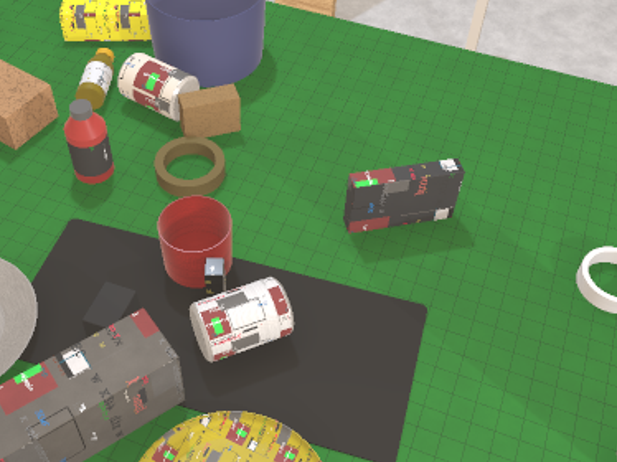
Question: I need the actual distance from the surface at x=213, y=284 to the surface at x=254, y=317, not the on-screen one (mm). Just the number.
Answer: 79

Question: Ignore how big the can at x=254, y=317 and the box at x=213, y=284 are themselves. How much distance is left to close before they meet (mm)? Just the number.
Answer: 9

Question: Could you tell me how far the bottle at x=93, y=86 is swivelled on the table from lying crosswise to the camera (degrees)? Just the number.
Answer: 86

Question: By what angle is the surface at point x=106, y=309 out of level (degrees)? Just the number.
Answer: 0

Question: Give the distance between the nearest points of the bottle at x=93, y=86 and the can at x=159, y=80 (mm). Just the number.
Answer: 22

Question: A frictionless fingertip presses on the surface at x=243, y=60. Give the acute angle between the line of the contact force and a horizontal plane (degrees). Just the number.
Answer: 3

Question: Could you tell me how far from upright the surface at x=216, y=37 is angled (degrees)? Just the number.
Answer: 1

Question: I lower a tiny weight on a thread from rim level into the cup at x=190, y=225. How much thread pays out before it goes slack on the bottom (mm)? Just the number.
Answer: 71

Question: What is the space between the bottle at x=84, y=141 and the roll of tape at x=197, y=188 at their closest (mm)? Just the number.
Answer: 62

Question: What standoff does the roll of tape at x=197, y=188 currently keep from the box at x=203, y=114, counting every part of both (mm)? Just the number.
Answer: 13

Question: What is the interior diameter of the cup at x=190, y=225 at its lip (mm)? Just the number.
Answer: 91

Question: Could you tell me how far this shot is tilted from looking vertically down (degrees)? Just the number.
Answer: 40

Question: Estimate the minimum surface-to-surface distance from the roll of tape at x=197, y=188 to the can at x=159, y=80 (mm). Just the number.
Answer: 46

